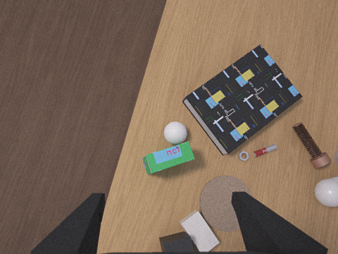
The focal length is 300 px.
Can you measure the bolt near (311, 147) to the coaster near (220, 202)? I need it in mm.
roughly 194 mm
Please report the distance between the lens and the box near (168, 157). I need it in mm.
The camera is 459 mm from the box near (168, 157).
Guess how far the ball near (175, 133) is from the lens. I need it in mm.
About 508 mm.
